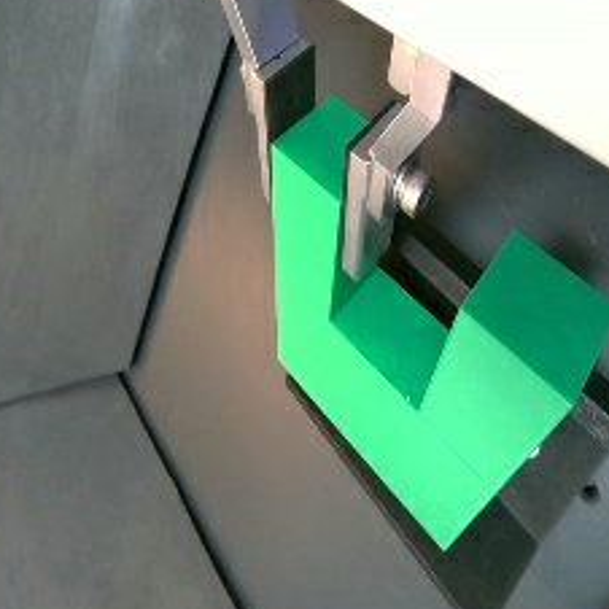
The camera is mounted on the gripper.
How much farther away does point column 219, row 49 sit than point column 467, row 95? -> 0.081m
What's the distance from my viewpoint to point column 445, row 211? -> 0.204m
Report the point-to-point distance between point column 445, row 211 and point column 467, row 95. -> 0.041m
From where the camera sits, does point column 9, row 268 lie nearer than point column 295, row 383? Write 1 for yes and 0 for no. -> 0
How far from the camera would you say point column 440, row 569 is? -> 0.175m
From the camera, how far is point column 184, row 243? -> 0.321m
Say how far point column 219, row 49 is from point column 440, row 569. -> 0.259m
